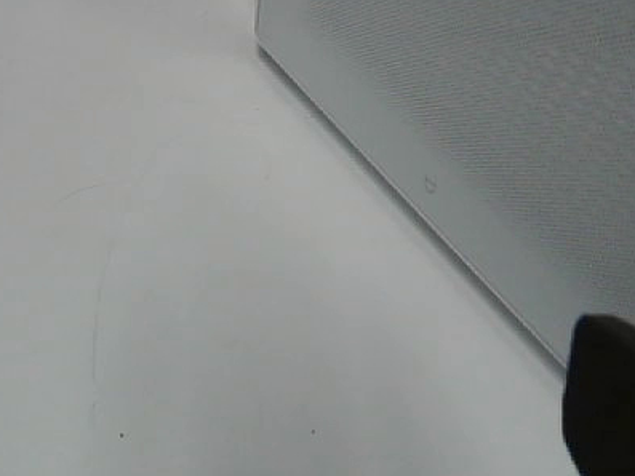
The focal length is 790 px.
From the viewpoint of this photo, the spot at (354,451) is 15.0 inches away.
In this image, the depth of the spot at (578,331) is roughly 4.8 inches.
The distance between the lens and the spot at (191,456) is 14.6 inches.
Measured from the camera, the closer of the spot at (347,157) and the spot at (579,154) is the spot at (579,154).
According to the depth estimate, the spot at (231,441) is 14.8 inches from the camera.
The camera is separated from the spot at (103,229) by 17.5 inches.
